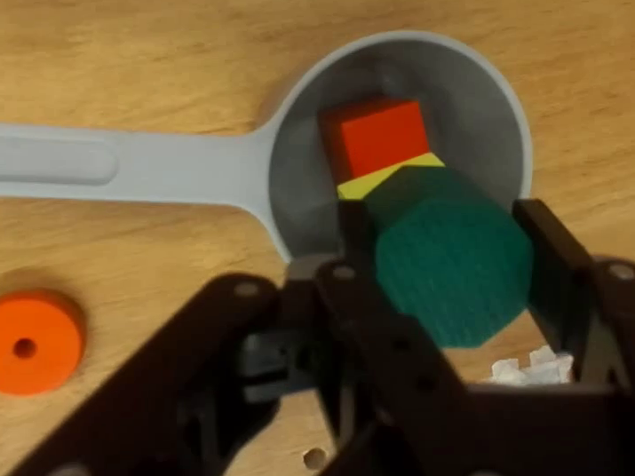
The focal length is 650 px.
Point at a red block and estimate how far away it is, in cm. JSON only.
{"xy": [383, 136], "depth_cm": 21.4}
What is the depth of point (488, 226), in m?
0.153
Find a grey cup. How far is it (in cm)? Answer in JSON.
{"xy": [477, 118], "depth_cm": 21.6}
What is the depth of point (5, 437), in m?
0.234
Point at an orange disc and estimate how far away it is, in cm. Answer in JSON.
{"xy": [24, 328], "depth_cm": 21.9}
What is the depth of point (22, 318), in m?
0.218
